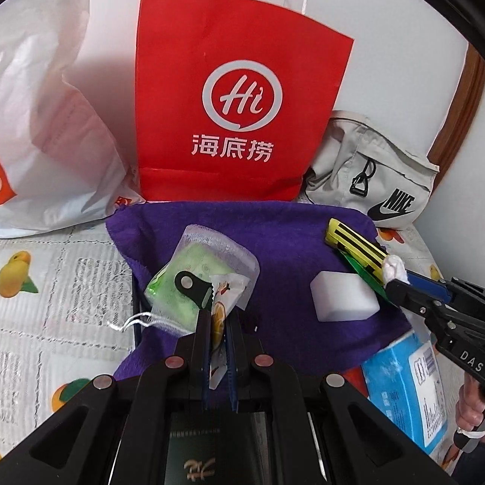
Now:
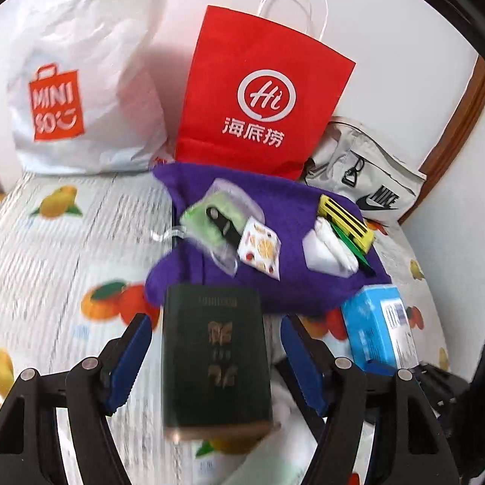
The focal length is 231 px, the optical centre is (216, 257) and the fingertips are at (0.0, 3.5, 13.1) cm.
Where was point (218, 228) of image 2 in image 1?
[193, 302]
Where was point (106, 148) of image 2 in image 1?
[48, 205]
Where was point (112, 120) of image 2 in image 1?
[43, 169]
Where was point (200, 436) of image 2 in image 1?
out of view
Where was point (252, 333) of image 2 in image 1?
[241, 459]
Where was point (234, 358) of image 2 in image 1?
out of view
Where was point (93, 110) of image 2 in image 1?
[15, 165]
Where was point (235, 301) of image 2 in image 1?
[216, 428]
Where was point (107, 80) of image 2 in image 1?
[16, 127]
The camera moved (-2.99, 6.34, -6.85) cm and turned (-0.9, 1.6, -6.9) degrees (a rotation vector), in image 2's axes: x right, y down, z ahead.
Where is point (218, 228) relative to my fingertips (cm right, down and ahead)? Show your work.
In image 1: (193, 302)
Lens distortion: small
Corrected for the turn = (193, 302) rotated by (0.9, -1.6, 6.9) degrees = (182, 295)
Parallax in y = 295 − 228 = 67 px
Pixels from centre = 295 − 257 = 38 px
Depth = (focal length × move down − pixels from centre × move ahead) / parallax = (231 × 6.34 − 38 × (-6.85)) / 67 = (1464.54 − (-260.3)) / 67 = 1724.84 / 67 = 25.7 cm
Right of the camera = (x − centre x) × depth / focal length = (218 − 216) × 25.7 / 231 = 0.2 cm
Down from the camera = (y − centre y) × depth / focal length = (228 − 257) × 25.7 / 231 = -3.2 cm
From the fingertips = (right, down, depth) − fingertips = (0.2, -3.2, 25.7) − (0.0, 3.5, 13.1) = (0.2, -6.7, 12.6) cm
Would closing now pinch that exact spot? no
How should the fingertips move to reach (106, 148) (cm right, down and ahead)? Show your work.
In image 1: (48, 205)
Lens distortion: too large to triangulate
Depth by eye ≈ 25.8 cm
Right of the camera ≈ -14.6 cm
Down from the camera ≈ -14.5 cm
From the fingertips = (right, down, depth) − fingertips = (-14.6, -14.5, 25.8) − (0.0, 3.5, 13.1) = (-14.6, -18.0, 12.7) cm
Would closing now pinch that exact spot? no
